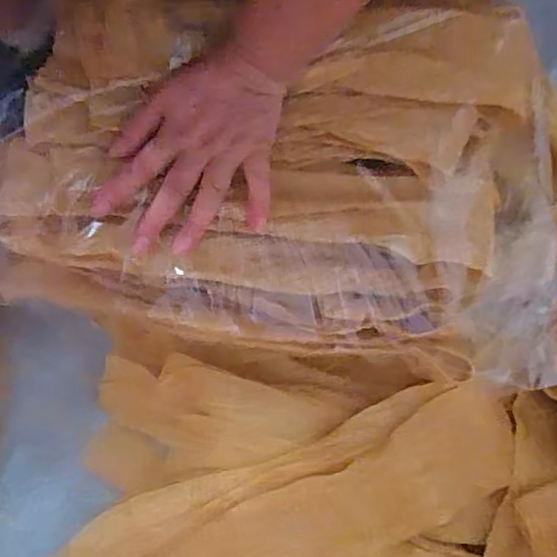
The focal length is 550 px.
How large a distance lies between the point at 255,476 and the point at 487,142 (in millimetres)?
304

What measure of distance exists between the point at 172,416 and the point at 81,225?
0.176 m

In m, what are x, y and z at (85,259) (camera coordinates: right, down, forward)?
(-0.145, -0.014, 0.395)

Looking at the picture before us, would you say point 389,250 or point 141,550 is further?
point 141,550

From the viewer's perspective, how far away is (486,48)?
0.434 meters

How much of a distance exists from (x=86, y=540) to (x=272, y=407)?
183 millimetres

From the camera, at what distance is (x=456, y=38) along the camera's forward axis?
0.433 metres

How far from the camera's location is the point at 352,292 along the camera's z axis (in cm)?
38.0

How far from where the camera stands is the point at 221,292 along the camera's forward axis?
0.391 m

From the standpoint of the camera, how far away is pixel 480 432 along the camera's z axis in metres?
0.434

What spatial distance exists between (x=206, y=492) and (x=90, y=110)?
12.30 inches

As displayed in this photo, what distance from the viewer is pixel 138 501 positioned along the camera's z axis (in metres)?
0.430

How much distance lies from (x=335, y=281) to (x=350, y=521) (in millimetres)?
191

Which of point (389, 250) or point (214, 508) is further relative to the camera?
point (214, 508)

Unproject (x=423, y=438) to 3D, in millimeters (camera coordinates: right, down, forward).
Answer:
(106, 121, 428)

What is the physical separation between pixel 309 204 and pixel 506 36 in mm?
195

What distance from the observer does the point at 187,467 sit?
44.0 centimetres

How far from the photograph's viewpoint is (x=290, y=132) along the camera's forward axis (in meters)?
0.418

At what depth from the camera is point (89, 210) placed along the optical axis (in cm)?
39.4

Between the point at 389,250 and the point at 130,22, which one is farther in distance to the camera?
the point at 130,22

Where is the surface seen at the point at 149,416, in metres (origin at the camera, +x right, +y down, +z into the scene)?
(-0.110, 0.117, 0.453)
